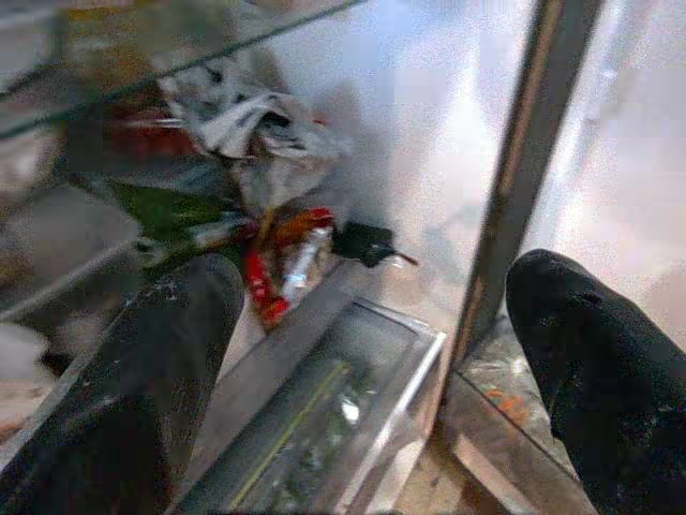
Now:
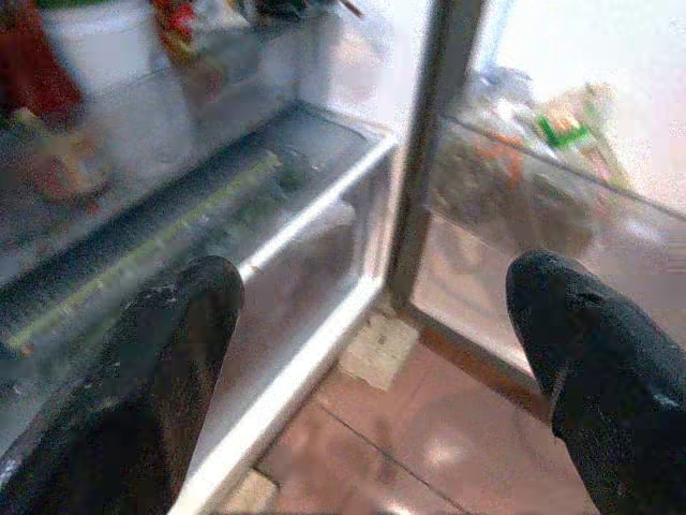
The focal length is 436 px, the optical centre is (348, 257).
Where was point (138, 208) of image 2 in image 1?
[237, 444]
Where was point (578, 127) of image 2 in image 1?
hidden
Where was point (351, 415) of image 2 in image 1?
out of view
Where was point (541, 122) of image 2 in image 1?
hidden
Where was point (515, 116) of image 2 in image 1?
hidden
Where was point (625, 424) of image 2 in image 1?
on the gripper
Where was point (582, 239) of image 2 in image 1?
hidden
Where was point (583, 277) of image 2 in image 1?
on the gripper
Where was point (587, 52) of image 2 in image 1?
hidden
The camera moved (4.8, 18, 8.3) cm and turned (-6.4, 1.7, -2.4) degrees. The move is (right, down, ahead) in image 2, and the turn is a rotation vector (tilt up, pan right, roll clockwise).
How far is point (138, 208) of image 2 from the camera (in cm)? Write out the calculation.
Same point in image 1: (237, 444)
Lens distortion: small
Without the rotation = (237, 444) rotated by (6.4, -1.7, 2.4) degrees = (221, 385)
Shift in y = 385 - 208 = 177 px
Pixels from centre = 385 - 257 = 128 px
Depth = (focal length × move down - pixels from centre × move ahead) / shift = (436 × 18 - 128 × 8.3) / 177 = (7848 - 1062.4) / 177 = 6785.6 / 177 = 38.3 cm
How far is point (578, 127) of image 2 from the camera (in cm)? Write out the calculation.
Same point in image 1: hidden, so can't triangulate
Estimated depth ≈ 33.6 cm
